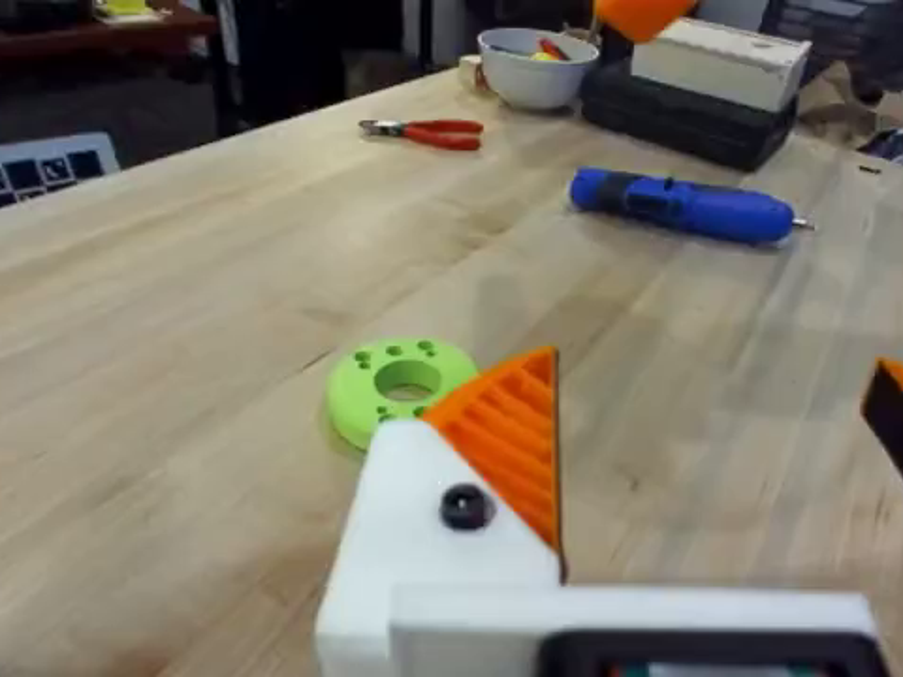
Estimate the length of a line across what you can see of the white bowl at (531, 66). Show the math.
True span ≈ 12.6 cm
Edge pixels: (482, 65), (585, 73)
Span in pixels = √((585 − 482)² + (73 − 65)²) = 103 px
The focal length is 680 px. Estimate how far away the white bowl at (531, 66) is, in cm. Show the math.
Distance = focal length × true span ÷ span in pixels = 680 × 12.6 ÷ 103 = 83.2 cm
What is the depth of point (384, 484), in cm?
12.6
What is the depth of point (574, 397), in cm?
43.2
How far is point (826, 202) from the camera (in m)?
0.745
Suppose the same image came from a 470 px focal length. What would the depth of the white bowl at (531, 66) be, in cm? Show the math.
Distance = focal length × true span ÷ span in pixels = 470 × 12.6 ÷ 103 = 57.5 cm
